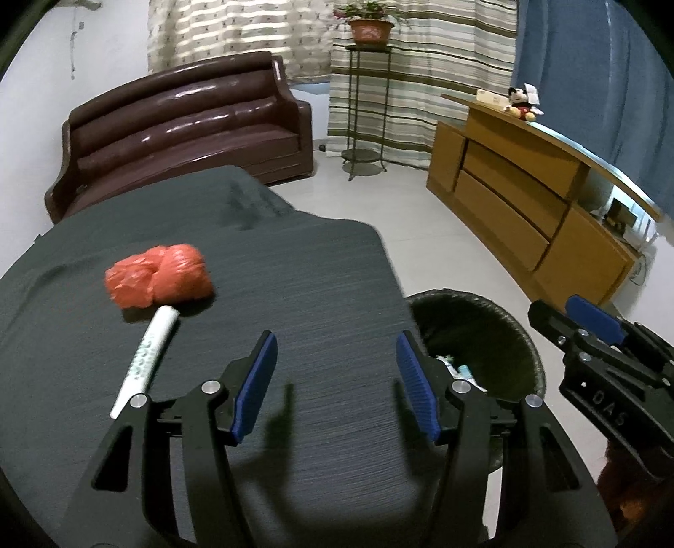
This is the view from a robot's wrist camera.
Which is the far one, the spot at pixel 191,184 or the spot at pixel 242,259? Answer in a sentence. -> For the spot at pixel 191,184 versus the spot at pixel 242,259, the deeper object is the spot at pixel 191,184.
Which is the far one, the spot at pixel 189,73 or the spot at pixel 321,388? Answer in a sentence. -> For the spot at pixel 189,73 versus the spot at pixel 321,388, the deeper object is the spot at pixel 189,73.
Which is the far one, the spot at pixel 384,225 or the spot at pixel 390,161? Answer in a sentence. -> For the spot at pixel 384,225 versus the spot at pixel 390,161, the deeper object is the spot at pixel 390,161.
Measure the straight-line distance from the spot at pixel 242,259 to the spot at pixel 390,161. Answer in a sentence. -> Measured in 3D, the distance from the spot at pixel 242,259 to the spot at pixel 390,161 is 1980 mm.
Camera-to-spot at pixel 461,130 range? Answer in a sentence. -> Looking through the camera, the spot at pixel 461,130 is about 1129 mm away.
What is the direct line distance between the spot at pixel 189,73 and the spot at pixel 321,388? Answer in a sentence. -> The segment joining the spot at pixel 189,73 and the spot at pixel 321,388 has a length of 2184 mm.
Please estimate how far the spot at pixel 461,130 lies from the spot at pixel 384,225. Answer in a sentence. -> Measured in 3D, the distance from the spot at pixel 461,130 to the spot at pixel 384,225 is 688 mm.
